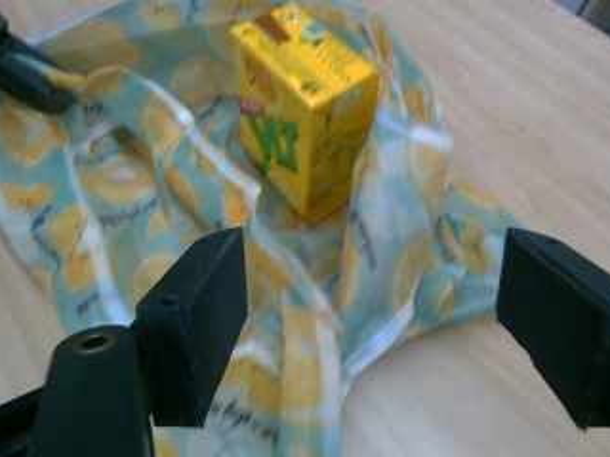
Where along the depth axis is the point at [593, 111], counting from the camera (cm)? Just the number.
33.5
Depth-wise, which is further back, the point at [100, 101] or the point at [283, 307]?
point at [100, 101]
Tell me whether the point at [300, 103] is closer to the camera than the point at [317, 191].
yes
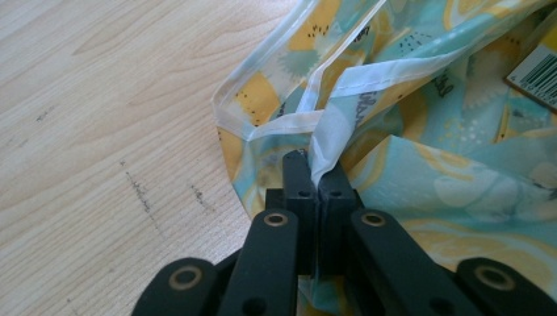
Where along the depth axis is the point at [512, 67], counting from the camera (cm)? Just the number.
12.1
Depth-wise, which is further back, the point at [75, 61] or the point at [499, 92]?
point at [75, 61]
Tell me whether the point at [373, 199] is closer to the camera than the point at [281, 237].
no
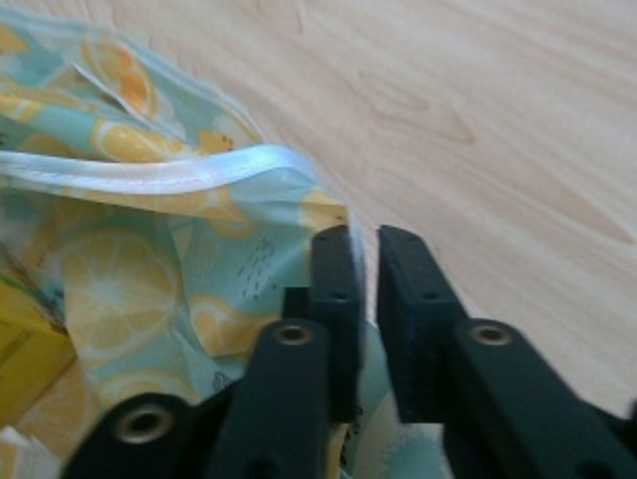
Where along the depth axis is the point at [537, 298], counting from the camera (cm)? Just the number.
16.1
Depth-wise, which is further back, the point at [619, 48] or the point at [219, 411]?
point at [619, 48]
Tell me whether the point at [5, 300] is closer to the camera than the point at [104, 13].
yes
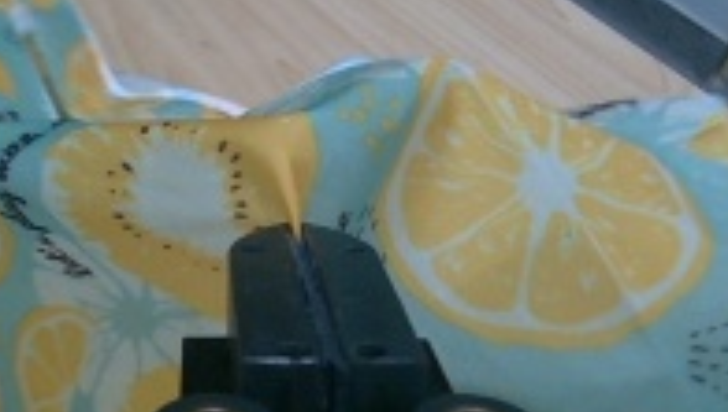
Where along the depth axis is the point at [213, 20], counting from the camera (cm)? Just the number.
44.2
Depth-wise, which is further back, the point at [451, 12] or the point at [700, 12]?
point at [700, 12]
